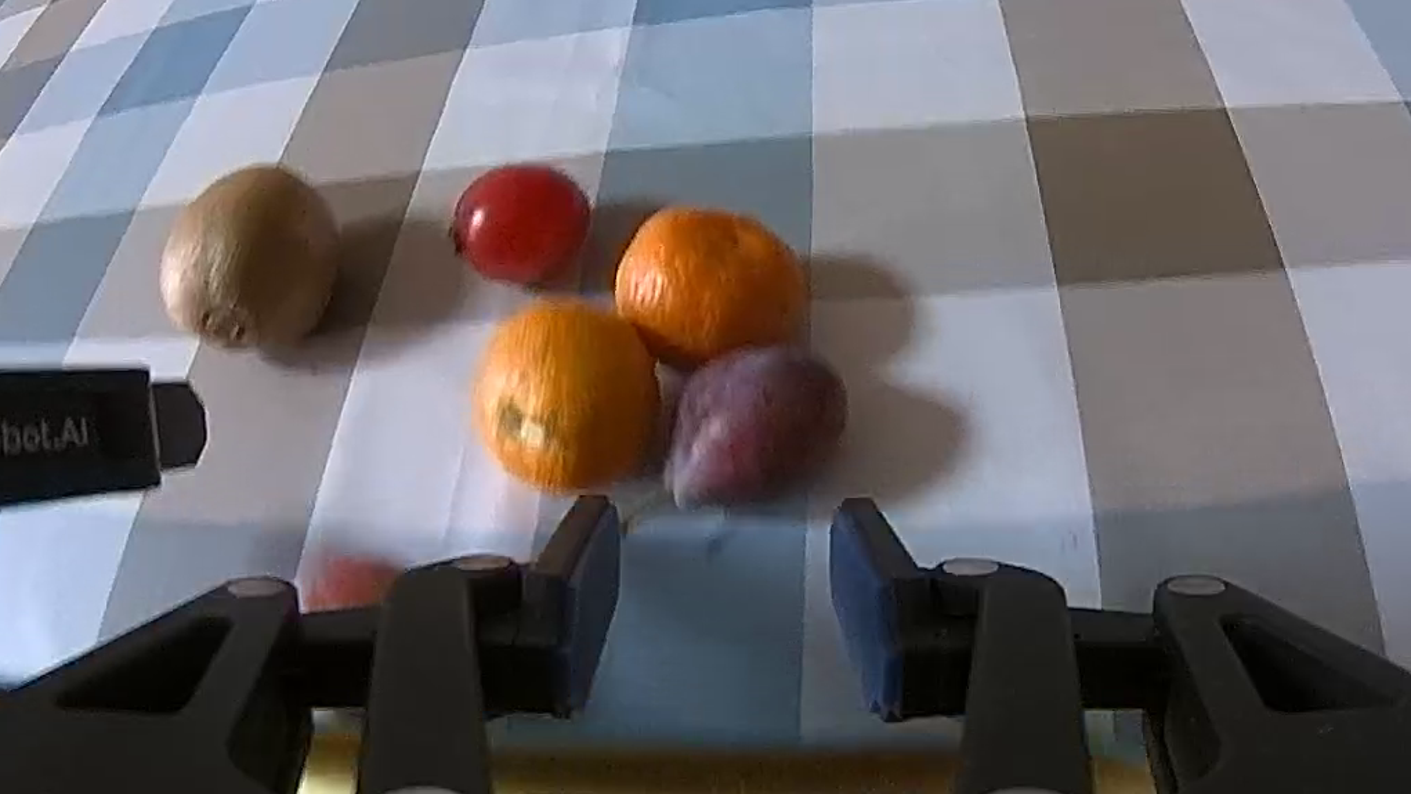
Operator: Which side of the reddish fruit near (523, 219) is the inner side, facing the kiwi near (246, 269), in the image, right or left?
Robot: left
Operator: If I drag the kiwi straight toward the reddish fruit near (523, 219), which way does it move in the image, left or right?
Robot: right
